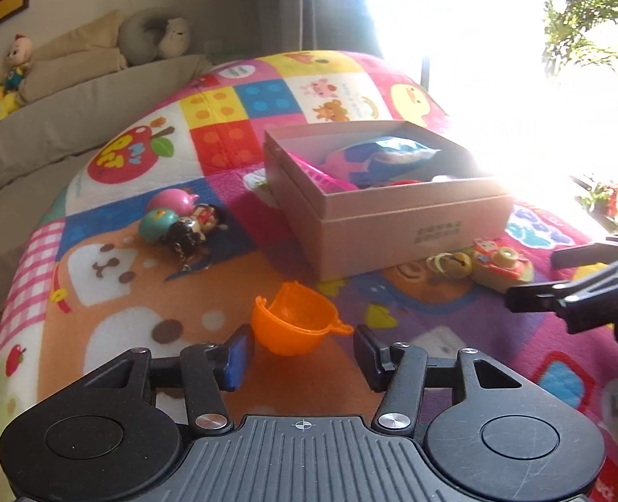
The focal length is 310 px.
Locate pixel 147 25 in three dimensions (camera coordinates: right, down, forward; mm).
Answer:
(-632, -904, 862)

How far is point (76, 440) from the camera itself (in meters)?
0.043

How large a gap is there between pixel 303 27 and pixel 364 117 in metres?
0.457

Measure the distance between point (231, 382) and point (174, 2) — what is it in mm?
1462

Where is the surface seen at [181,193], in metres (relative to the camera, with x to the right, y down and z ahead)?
(-0.126, -0.058, 0.285)

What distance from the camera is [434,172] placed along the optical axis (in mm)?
297

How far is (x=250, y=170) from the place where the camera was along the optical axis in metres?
0.410

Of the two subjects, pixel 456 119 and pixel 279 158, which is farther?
pixel 456 119

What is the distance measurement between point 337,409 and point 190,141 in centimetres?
40.3

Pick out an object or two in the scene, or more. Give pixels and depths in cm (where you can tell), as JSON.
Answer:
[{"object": "colourful patchwork play mat", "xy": [217, 140], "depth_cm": 42.4}, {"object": "translucent orange plastic half-shell cup", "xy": [296, 324]}, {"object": "dark figurine", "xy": [188, 230], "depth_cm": 24.0}]

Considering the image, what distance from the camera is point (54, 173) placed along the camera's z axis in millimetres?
728

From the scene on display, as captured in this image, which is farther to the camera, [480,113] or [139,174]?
[480,113]

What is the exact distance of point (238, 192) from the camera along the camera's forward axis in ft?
1.157

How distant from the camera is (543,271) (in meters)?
0.228

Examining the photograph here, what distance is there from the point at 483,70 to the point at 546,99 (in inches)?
27.76

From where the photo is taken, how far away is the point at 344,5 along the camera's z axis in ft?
3.784

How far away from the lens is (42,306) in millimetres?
189

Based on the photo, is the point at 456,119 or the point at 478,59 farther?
the point at 478,59
